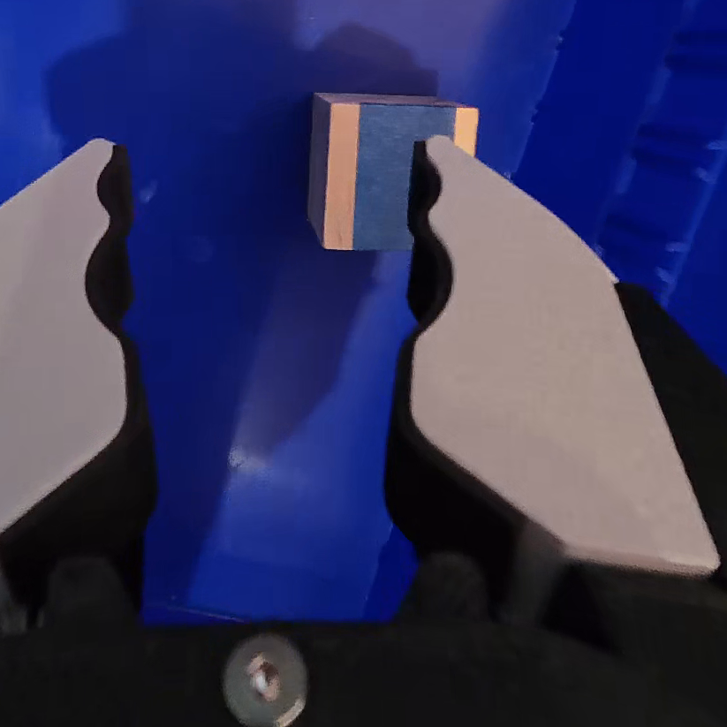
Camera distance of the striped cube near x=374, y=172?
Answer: The depth is 17.9cm.
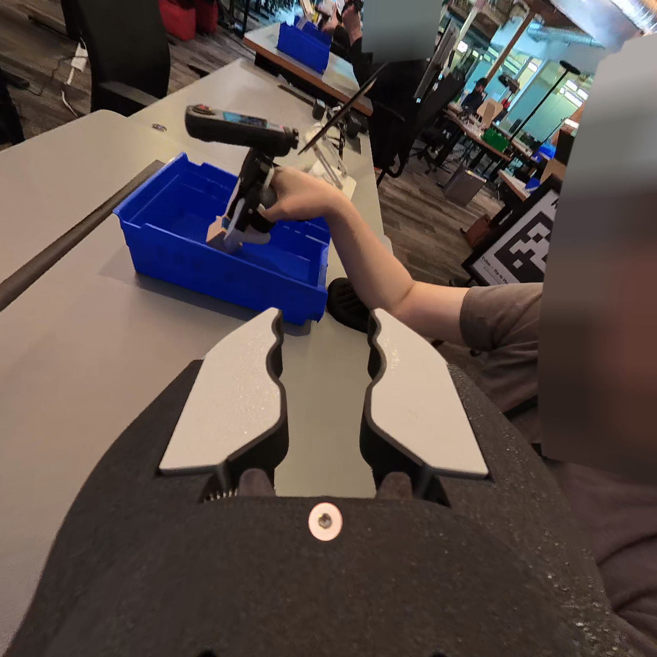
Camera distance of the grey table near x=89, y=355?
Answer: The depth is 31.6cm.
